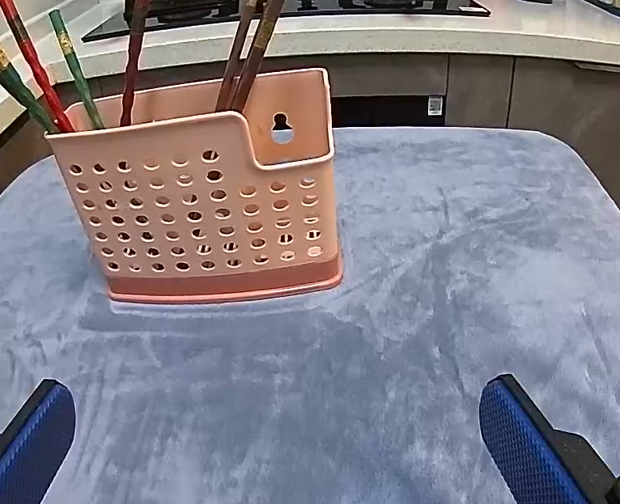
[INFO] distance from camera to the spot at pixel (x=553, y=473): 3 inches.
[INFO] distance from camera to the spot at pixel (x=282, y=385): 12 inches.
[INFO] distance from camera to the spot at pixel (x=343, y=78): 31 inches.
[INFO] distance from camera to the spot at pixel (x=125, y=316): 14 inches.
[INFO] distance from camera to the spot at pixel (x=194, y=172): 12 inches.
